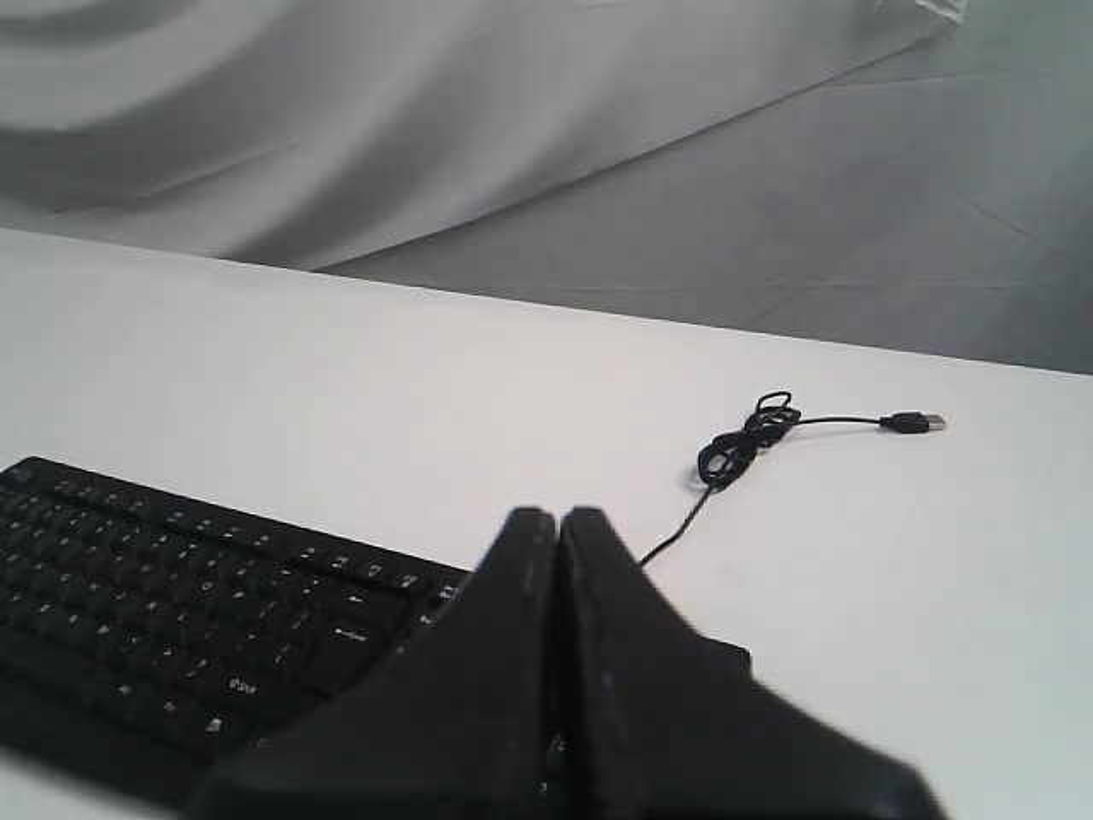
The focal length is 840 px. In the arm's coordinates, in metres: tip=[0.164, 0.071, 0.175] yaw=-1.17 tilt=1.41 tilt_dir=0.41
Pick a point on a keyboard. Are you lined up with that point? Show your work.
Keyboard: pixel (176, 627)
Spot straight below the gripper: below the picture
Gap right in the picture ≈ -0.166 m
Gap up in the picture ≈ 0.181 m
Picture right, in the arm's axes = (cos(yaw), sin(yaw)) = (cos(-1.17), sin(-1.17)) = (0.390, -0.921)
Picture up, in the arm's axes = (-sin(yaw), cos(yaw)) = (0.921, 0.390)
Move = gap right × picture right + gap up × picture up = -0.166 × (0.390, -0.921) + 0.181 × (0.921, 0.390) = (0.102, 0.223) m
New position = tip + move = (0.164, 0.071) + (0.102, 0.223) = (0.266, 0.294) m
Distance to move = √(0.102² + 0.223²) = 0.245 m
Lined up (within 0.02 m)? 0.245 ≥ 0.02, so no
